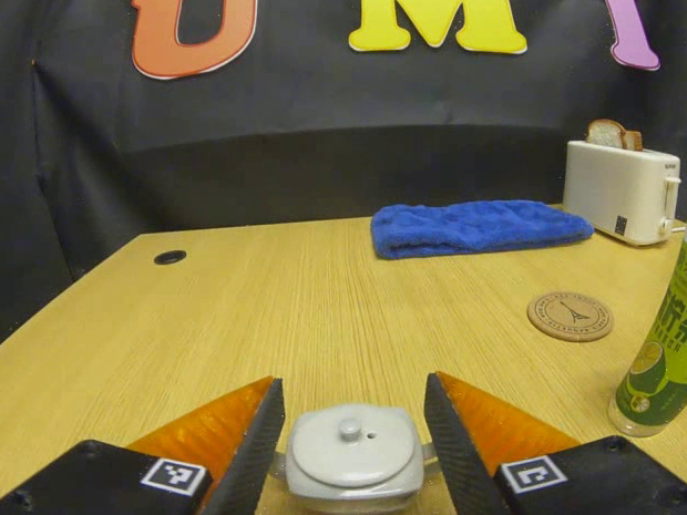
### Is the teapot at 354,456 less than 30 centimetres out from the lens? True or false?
true

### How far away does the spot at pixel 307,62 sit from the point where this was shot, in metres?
0.519

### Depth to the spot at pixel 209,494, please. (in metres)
0.067

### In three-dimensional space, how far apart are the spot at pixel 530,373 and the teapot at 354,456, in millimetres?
179

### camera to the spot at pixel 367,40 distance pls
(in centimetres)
50.2

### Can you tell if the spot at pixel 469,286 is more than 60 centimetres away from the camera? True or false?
false

